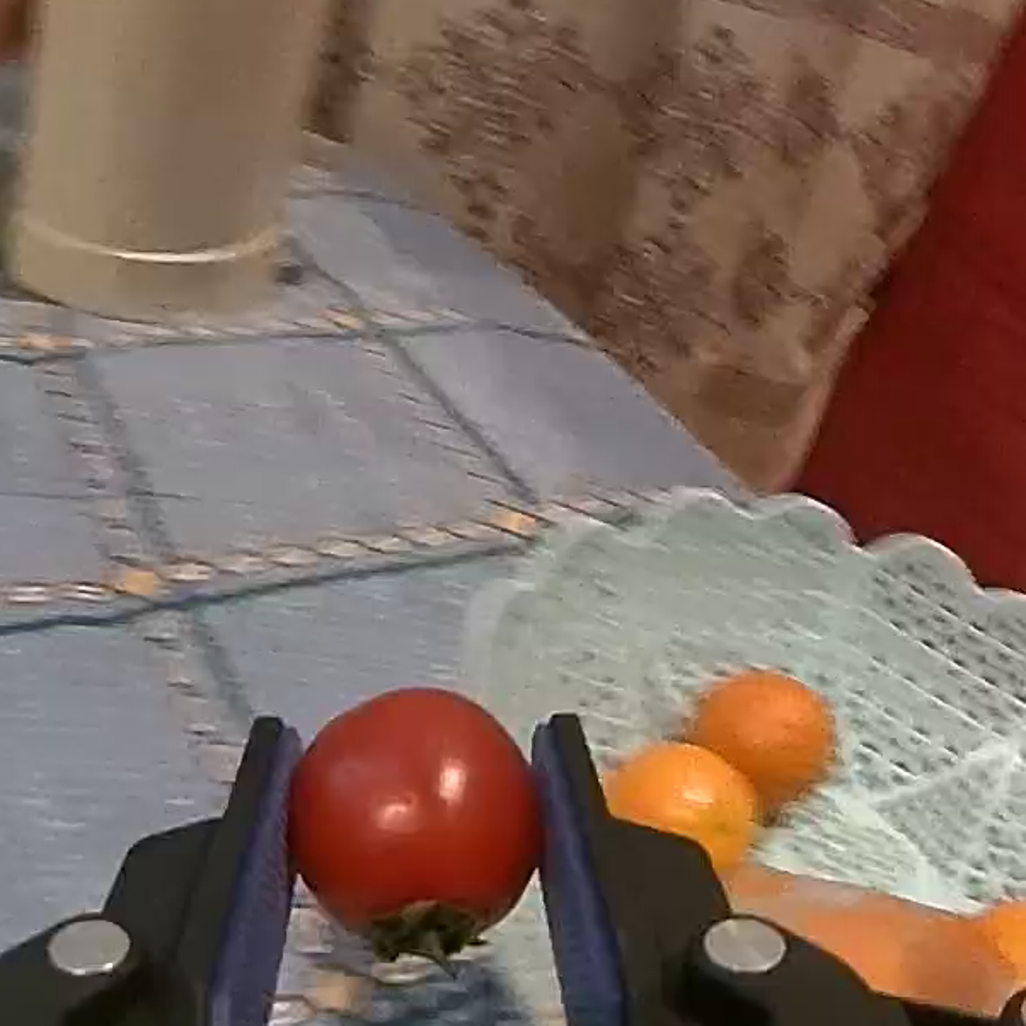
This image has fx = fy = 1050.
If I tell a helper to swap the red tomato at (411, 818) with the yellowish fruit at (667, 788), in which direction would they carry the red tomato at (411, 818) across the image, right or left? right
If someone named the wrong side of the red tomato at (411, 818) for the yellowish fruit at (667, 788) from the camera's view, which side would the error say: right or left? left
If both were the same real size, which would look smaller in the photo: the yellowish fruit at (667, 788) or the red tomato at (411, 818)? the yellowish fruit
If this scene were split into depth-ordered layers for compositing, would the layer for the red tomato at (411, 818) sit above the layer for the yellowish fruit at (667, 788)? yes
